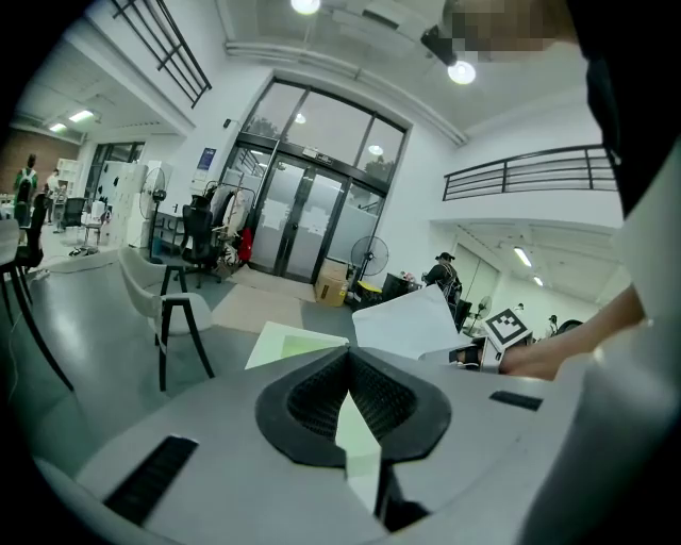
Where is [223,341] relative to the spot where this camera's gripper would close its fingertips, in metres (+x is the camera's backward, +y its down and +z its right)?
(-1.004, 0.557, -1.033)

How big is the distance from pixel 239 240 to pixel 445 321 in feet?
9.942

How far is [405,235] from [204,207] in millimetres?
3545

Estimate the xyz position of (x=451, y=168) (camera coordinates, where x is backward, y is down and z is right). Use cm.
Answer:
(-326.9, -258.7, 273.8)

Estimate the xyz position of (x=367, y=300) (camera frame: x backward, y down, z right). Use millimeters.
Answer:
(-2659, 524, 387)

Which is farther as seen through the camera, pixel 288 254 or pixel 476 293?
pixel 476 293

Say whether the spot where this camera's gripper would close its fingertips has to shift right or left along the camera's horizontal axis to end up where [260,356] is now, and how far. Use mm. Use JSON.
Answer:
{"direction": "left", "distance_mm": 177}

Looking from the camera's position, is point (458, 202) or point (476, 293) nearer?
point (458, 202)

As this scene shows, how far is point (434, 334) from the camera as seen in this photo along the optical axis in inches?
10.44

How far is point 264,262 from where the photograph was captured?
3070 millimetres

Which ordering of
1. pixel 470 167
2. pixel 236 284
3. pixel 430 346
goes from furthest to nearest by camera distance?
1. pixel 470 167
2. pixel 236 284
3. pixel 430 346

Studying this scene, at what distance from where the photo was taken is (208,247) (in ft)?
5.376

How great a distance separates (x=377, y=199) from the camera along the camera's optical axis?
3.421 metres

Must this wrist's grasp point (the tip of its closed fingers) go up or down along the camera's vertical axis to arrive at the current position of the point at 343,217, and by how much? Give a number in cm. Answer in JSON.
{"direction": "up", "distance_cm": 115.5}

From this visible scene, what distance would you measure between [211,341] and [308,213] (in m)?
2.720

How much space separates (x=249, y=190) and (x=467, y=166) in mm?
4644

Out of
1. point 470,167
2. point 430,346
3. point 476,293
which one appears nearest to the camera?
point 430,346

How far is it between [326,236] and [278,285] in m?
1.378

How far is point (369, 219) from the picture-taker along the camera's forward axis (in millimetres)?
3470

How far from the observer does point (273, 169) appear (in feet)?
8.994

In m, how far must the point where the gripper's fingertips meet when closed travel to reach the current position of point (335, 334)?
1.965

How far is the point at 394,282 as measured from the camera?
2896mm

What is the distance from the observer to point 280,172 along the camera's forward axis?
278.7 cm

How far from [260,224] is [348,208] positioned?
1839 mm

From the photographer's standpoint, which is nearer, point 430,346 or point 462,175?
point 430,346

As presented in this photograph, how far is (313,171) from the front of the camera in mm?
2946

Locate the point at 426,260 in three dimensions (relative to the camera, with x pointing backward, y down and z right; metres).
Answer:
(-3.633, -0.225, 1.963)
